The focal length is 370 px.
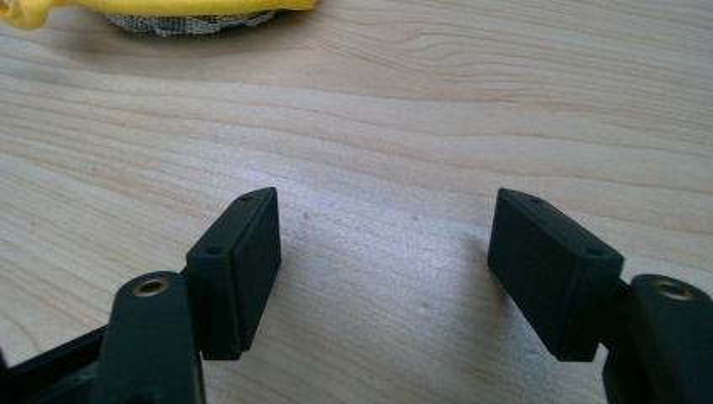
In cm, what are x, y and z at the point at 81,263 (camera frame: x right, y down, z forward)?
(-8.1, 1.8, 10.7)

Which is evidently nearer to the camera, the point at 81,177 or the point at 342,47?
the point at 81,177

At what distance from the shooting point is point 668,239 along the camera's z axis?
11.2cm

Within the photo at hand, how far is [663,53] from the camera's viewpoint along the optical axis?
0.153 m

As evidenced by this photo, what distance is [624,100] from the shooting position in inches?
5.50

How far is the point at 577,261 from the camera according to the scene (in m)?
0.063

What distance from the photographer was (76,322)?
0.326 ft

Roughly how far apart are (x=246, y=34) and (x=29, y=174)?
9.5 centimetres

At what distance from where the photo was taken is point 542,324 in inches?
2.86

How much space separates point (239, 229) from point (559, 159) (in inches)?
4.33

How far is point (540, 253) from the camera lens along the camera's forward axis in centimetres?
7.3

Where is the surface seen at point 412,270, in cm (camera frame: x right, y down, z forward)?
(1.7, 2.0, 10.7)

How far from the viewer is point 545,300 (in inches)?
2.81

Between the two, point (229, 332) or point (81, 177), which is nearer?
point (229, 332)

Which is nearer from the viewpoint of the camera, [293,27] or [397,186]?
[397,186]

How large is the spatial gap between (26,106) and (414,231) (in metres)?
0.150

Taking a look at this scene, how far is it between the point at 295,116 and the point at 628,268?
118mm
